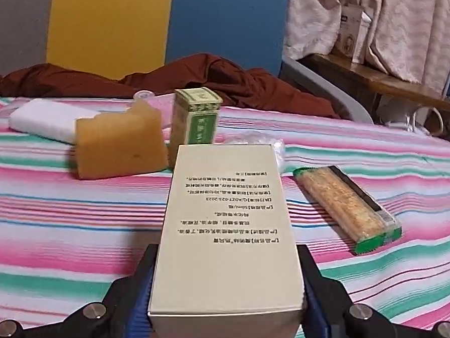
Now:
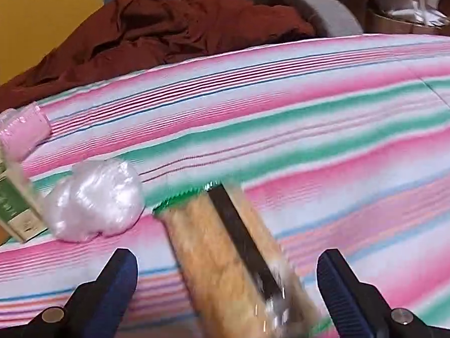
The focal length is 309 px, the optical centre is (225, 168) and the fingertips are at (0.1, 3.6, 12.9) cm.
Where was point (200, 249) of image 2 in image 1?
[331, 189]
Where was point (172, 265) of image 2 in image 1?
[305, 201]
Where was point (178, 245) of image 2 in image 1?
[315, 187]
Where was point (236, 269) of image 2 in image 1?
[355, 197]
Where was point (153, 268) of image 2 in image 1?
[296, 200]
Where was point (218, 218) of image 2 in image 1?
[338, 177]
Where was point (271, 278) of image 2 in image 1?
[373, 203]
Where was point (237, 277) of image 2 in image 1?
[357, 201]
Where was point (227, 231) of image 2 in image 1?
[345, 183]
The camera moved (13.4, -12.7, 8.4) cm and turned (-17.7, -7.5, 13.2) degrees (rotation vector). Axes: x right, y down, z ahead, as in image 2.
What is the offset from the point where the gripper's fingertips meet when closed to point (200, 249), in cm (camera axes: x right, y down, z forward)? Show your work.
In image 1: (331, 189)
Lens distortion: small
Corrected for the turn = (331, 189) rotated by (17.7, 7.5, -13.2) degrees = (375, 58)
Parallax in y = 58 - 249 = -191 px
Pixels from centre = 58 - 168 = -110 px
Depth = (focal length * move down - pixels from centre * move ahead) / parallax = (309 * (-12.7) - (-110) * 8.4) / (-191) = (-3924.3 - (-924)) / (-191) = -3000.3 / (-191) = 15.7 cm
Right of the camera = (x - centre x) * depth / focal length = (200 - 225) * 15.7 / 309 = -1.3 cm
Down from the camera = (y - centre y) * depth / focal length = (249 - 168) * 15.7 / 309 = 4.1 cm
From the fingertips = (right, down, depth) - fingertips = (-1.3, 4.1, 15.7) - (0.1, 3.6, 12.9) = (-1.4, 0.5, 2.8) cm
If I closed now, would that point be between the fingertips? no
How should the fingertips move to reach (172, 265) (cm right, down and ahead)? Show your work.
In image 1: (305, 201)
Lens distortion: small
Corrected for the turn = (305, 201) rotated by (17.7, 7.5, -13.2) degrees = (347, 79)
Parallax in y = 79 - 265 = -186 px
Pixels from centre = 79 - 168 = -89 px
Depth = (focal length * move down - pixels from centre * move ahead) / parallax = (309 * (-12.7) - (-89) * 8.4) / (-186) = (-3924.3 - (-747.6)) / (-186) = -3176.7 / (-186) = 17.1 cm
Right of the camera ~ -3.0 cm
Down from the camera ~ 5.6 cm
From the fingertips = (right, down, depth) - fingertips = (-3.0, 5.6, 17.1) - (0.1, 3.6, 12.9) = (-3.1, 2.0, 4.2) cm
If I closed now, would that point be between the fingertips? no
